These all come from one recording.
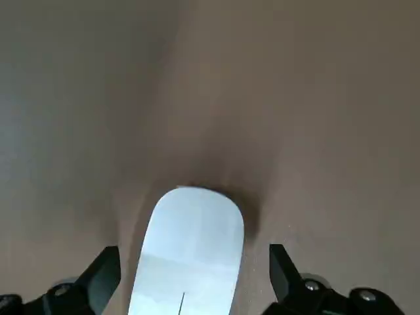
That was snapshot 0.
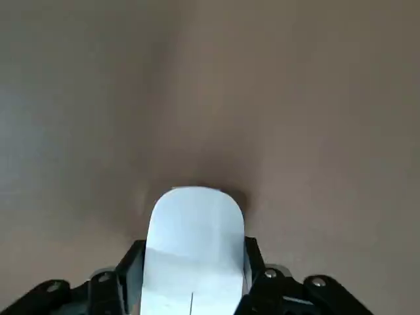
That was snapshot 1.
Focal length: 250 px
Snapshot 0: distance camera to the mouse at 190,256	5.9 inches
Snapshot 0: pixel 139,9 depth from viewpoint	6.2 inches
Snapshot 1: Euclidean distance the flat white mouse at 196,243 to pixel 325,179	3.6 inches
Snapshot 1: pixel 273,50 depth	6.3 inches
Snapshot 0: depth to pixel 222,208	6.0 inches
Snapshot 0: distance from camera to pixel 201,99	6.3 inches
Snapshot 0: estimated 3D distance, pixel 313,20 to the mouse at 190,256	6.7 inches
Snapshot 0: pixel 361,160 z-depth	6.6 inches
